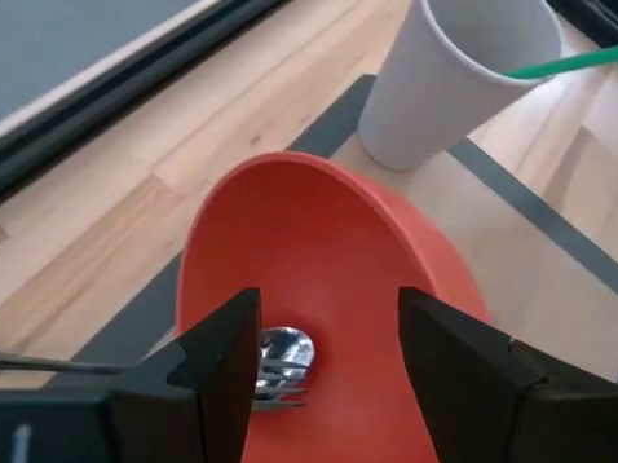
<question>If the green stick near column 601, row 54 rolls and bumps the shiny metal utensil near column 285, row 352, does the shiny metal utensil near column 285, row 352 get pushed left or right as the camera sees it?</question>
<answer>left</answer>
<question>Moving the shiny metal utensil near column 285, row 352 only sideways to close the gap with the green stick near column 601, row 54, does it go left or right?</question>
<answer>right</answer>
